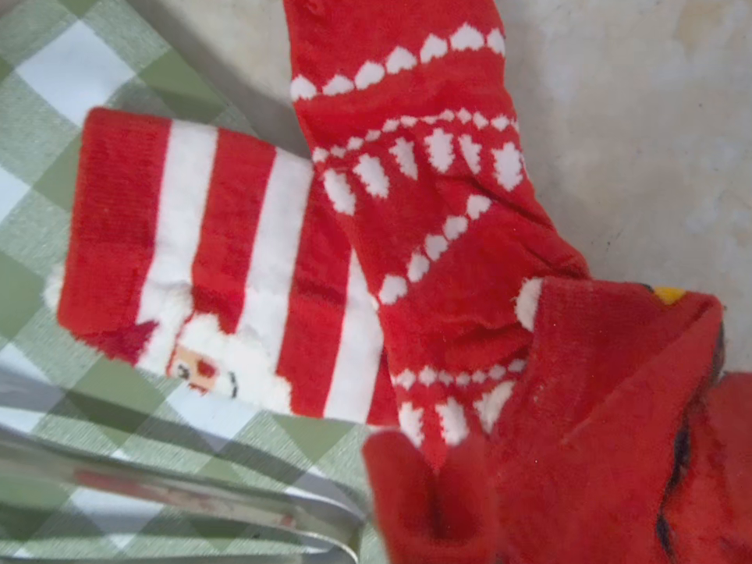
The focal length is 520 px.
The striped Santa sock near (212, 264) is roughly 9 cm across.
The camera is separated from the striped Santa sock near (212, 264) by 16 cm.
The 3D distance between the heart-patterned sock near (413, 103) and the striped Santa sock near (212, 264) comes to 8 cm.
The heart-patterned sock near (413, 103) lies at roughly 17 cm from the camera.
